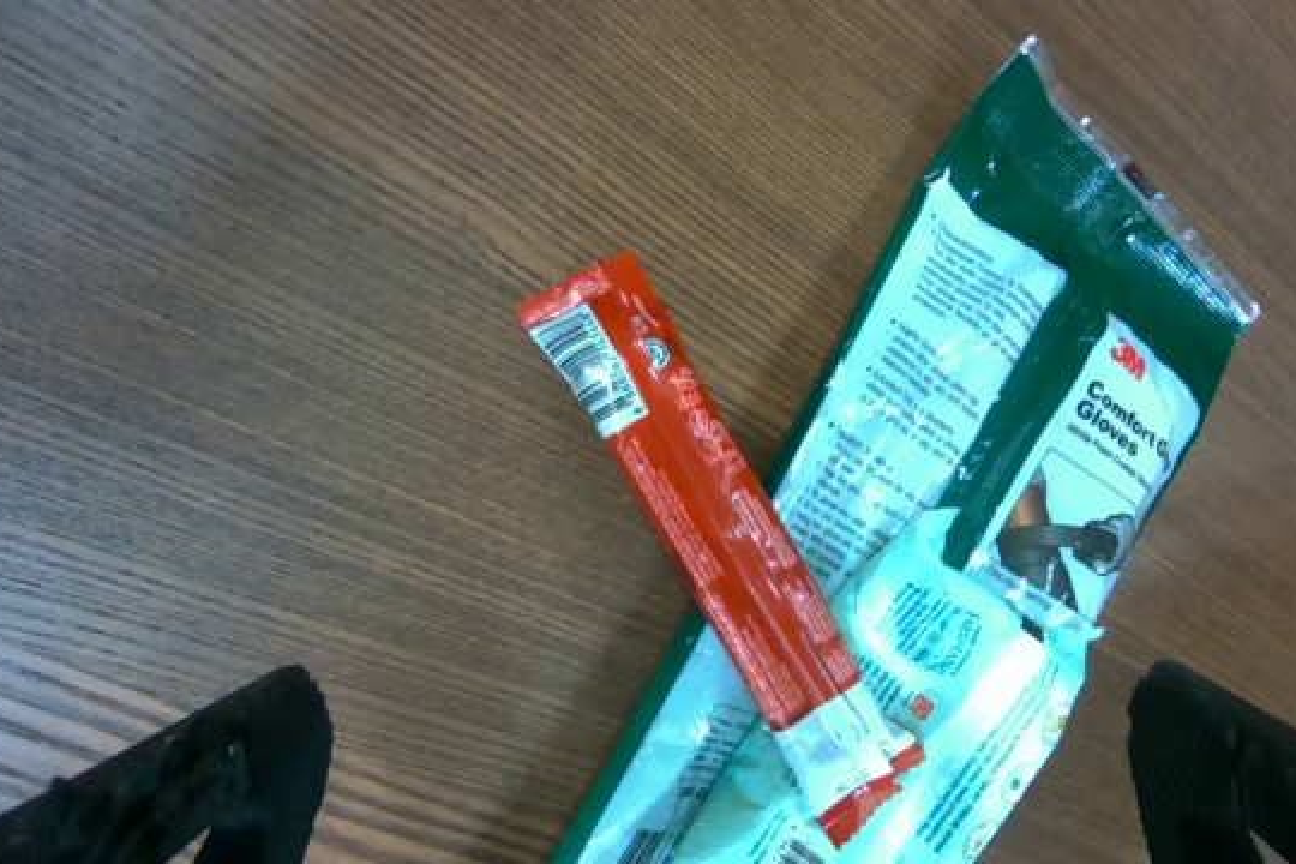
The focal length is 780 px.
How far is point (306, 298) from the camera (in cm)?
17.4
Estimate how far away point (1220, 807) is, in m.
0.07
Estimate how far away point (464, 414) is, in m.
0.19
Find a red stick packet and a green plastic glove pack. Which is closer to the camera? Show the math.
Red stick packet: at (596, 322), depth ≈ 19.2 cm
Green plastic glove pack: at (997, 430), depth ≈ 23.0 cm
Compare the depths: 19.2 < 23.0
Closer: red stick packet
